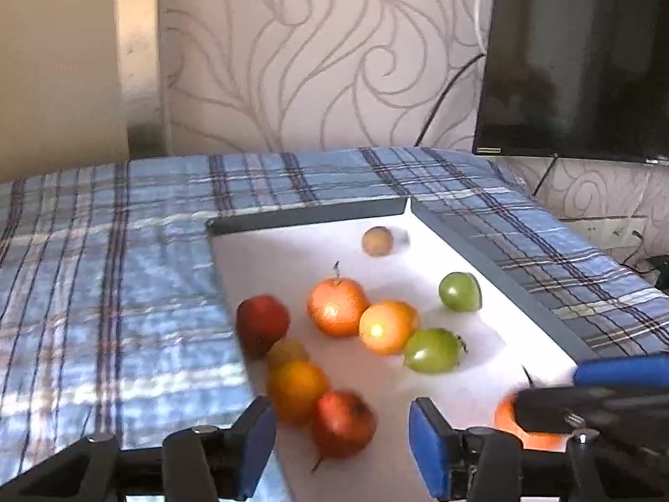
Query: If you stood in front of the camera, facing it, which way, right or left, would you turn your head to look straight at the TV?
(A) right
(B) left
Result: B
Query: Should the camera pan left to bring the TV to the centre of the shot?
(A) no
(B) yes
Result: A
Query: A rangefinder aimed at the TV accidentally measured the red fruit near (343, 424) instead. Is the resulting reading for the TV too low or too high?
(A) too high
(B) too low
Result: B
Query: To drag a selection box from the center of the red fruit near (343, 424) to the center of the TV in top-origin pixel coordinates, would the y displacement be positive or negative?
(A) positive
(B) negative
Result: B
